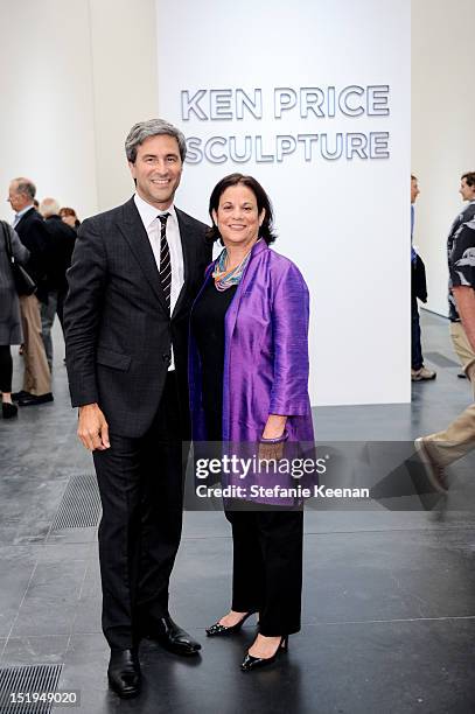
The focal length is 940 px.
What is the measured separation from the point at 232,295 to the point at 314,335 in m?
4.13

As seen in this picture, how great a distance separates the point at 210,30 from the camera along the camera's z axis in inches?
264

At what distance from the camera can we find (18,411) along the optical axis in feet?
24.2

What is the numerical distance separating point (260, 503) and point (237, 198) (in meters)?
0.97

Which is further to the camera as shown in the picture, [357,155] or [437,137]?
[437,137]

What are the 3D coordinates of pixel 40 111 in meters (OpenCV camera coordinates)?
(-2.93, -3.65, 13.90)

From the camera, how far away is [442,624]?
10.9 feet

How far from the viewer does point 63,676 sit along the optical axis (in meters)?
3.04

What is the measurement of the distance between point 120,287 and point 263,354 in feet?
1.61

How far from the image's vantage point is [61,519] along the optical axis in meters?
4.67

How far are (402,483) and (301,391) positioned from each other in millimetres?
2249

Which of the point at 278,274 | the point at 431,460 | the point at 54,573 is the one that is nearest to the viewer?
the point at 278,274

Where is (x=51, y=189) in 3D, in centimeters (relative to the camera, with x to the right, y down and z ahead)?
(-279, -252, 1405)

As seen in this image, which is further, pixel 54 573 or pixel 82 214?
pixel 82 214

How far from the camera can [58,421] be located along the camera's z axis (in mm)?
6953

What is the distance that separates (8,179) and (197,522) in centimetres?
1053

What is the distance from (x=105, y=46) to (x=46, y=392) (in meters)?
2.78

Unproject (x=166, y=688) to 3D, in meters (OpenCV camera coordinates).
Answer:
(-0.22, 1.05, 2.96)

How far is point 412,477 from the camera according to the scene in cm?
508

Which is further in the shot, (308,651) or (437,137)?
(437,137)

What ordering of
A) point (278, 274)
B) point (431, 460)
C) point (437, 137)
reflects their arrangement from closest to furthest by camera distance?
point (278, 274) < point (431, 460) < point (437, 137)

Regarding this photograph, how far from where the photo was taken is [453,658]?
3076mm

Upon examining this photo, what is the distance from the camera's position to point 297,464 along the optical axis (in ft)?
9.86
